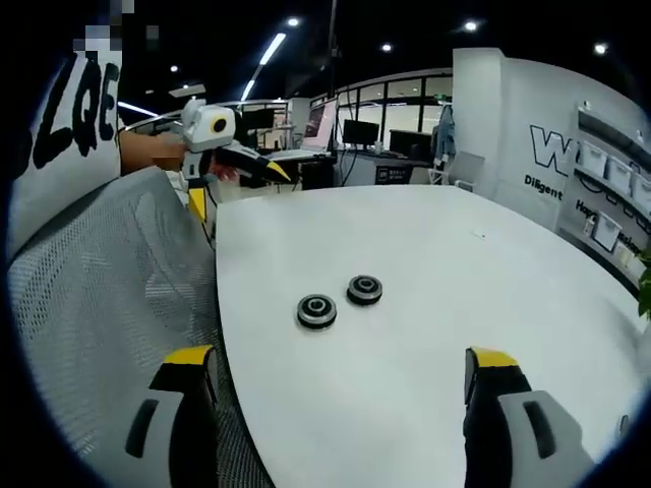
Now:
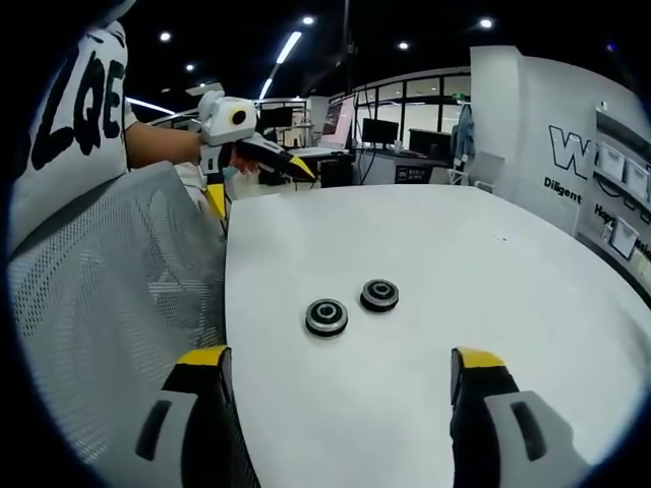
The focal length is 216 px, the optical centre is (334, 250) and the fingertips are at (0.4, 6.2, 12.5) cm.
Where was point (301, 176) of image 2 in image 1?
[279, 180]
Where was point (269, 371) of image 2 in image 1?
[265, 364]
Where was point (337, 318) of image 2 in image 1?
[326, 312]
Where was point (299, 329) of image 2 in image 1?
[291, 323]
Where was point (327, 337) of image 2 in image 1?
[318, 329]
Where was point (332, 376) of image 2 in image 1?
[325, 366]
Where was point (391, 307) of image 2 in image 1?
[375, 300]
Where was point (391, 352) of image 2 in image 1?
[378, 342]
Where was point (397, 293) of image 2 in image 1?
[380, 287]
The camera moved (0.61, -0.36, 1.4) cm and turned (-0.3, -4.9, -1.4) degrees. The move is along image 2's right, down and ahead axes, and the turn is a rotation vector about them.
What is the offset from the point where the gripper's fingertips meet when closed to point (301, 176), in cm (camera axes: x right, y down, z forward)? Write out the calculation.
Match in image 1: (279, 180)
Lens distortion: small
With the camera's turn undone = (279, 180) rotated by (0.3, 4.9, 1.4) degrees = (300, 179)
Parallax in y = 179 - 176 = 3 px, too small to triangulate
Estimated depth: about 26.2 cm
Right of the camera: about -4.2 cm
Down from the camera: about -9.5 cm
Offset = (right, down, depth) - fingertips = (-4.2, -9.5, 26.2) - (0.4, 6.2, 12.5) = (-4.6, -15.7, 13.7) cm
Between the fingers? no
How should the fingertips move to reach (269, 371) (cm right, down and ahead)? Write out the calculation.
Match in image 1: (265, 364)
Lens distortion: significant, but it mostly cancels in the depth
With the camera's turn undone = (265, 364) rotated by (0.3, 4.9, 1.4) degrees = (282, 358)
Parallax in x = 282 - 269 = 13 px
Pixels from centre = 282 - 334 = -52 px
Depth = (focal length * move right - pixels from centre * move ahead) / parallax = (216 * 0.61 - (-52) * 1.4) / 13 = (131.76 - (-72.8)) / 13 = 204.56 / 13 = 15.7 cm
Right of the camera: about -5.6 cm
Down from the camera: about 10.3 cm
Offset = (right, down, depth) - fingertips = (-5.6, 10.3, 15.7) - (0.4, 6.2, 12.5) = (-6.0, 4.1, 3.2) cm
Between the fingers? no
